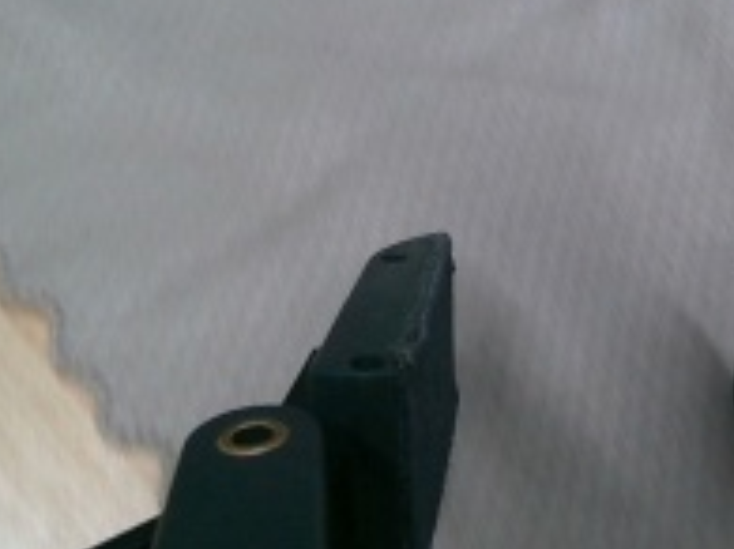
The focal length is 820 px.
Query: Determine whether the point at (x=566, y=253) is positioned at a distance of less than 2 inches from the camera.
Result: Nope.
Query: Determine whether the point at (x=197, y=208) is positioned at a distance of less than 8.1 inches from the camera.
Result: Yep.
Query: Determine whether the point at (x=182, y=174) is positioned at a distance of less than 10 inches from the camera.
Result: Yep.
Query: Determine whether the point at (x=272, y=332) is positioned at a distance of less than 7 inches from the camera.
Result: Yep.
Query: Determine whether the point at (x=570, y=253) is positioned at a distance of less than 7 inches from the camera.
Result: Yep.
